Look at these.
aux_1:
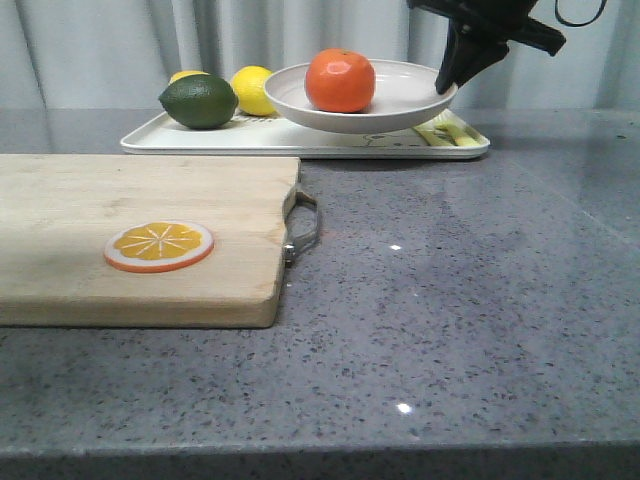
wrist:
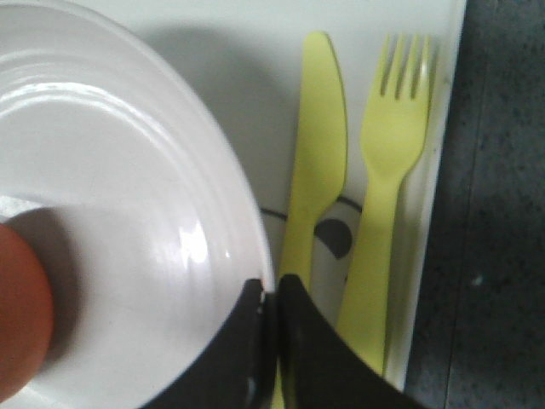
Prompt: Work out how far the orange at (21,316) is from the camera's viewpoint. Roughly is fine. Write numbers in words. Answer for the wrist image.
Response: Fifteen centimetres.

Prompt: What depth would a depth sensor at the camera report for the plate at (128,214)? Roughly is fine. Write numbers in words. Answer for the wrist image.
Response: Sixteen centimetres.

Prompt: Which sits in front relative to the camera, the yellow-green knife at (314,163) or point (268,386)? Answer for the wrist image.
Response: Point (268,386).

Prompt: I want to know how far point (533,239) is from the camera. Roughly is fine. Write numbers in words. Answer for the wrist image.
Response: Sixteen centimetres.

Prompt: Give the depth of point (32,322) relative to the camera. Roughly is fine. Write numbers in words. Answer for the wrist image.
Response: Sixteen centimetres.

